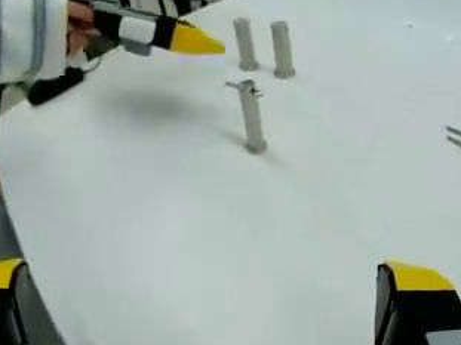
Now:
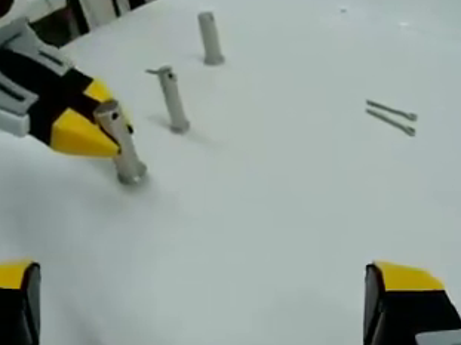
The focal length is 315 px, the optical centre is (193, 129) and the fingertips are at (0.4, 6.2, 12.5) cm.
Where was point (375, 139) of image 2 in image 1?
[459, 169]
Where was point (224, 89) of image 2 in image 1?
[297, 105]
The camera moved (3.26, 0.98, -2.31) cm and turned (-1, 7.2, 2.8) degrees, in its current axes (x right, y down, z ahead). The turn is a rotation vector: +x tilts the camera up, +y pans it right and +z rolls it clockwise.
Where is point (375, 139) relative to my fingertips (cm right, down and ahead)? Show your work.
In image 1: (459, 169)
Lens distortion: too large to triangulate
Depth by eye ≈ 23.0 cm
Right of the camera ≈ 15.1 cm
Down from the camera ≈ 0.8 cm
Offset = (right, down, depth) − fingertips = (15.1, 0.8, 23.0) − (0.4, 6.2, 12.5) = (14.7, -5.4, 10.5) cm
Between the fingers? no
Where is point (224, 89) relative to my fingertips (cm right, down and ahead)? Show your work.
In image 1: (297, 105)
Lens distortion: too large to triangulate
Depth by eye ≈ 33.8 cm
Right of the camera = (x − centre x) × depth ÷ focal length = (224 − 193) × 33.8 ÷ 315 = 3.3 cm
Down from the camera = (y − centre y) × depth ÷ focal length = (89 − 129) × 33.8 ÷ 315 = -4.3 cm
Offset = (right, down, depth) − fingertips = (3.3, -4.3, 33.8) − (0.4, 6.2, 12.5) = (2.9, -10.5, 21.3) cm
Between the fingers? no
